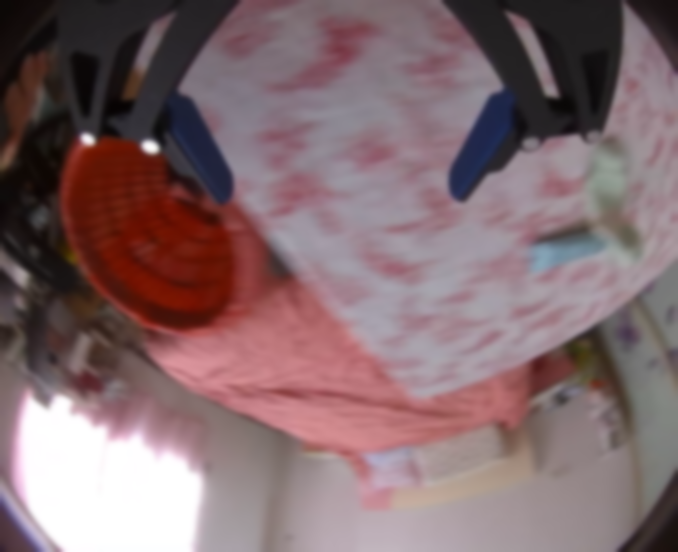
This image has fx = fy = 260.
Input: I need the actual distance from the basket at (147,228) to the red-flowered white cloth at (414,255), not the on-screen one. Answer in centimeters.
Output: That's roughly 40.7cm.
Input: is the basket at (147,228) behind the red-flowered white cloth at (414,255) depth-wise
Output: yes
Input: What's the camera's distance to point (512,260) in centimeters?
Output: About 20.9cm from the camera.
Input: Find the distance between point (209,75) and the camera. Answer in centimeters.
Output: Its depth is about 11.7cm.
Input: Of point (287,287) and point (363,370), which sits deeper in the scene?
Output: I think point (363,370).
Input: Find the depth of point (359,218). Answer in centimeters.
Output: About 19.0cm.
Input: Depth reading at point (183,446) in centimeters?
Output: It's roughly 164.2cm from the lens.
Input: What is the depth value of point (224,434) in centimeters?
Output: Somewhere near 213.2cm.
